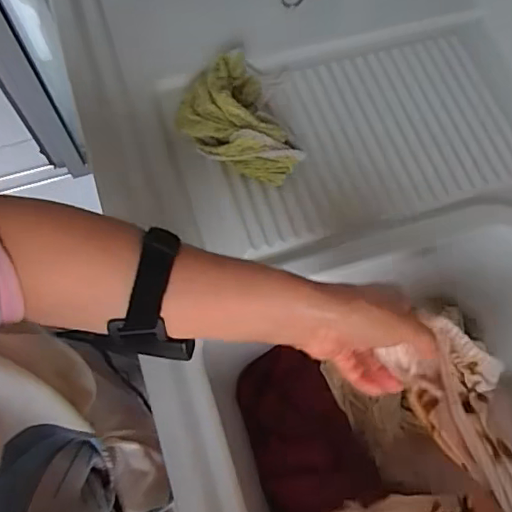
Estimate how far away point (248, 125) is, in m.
0.52
